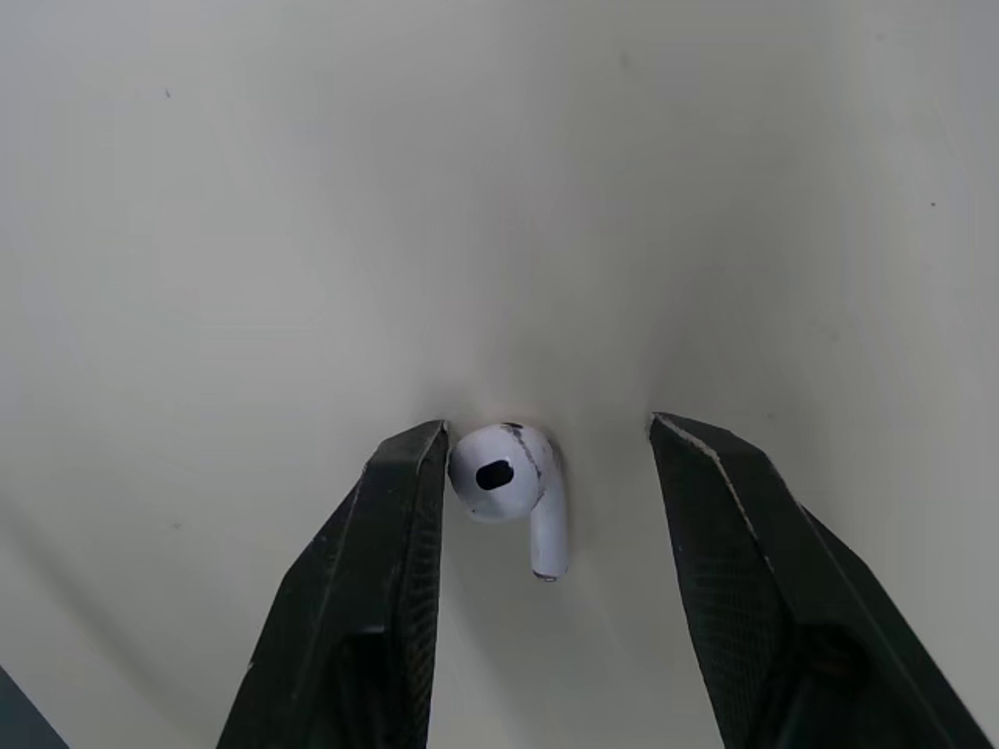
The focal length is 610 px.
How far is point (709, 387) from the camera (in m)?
0.101
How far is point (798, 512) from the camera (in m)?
0.068
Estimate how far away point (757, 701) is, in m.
0.065
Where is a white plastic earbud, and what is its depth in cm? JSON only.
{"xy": [504, 472], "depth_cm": 9.9}
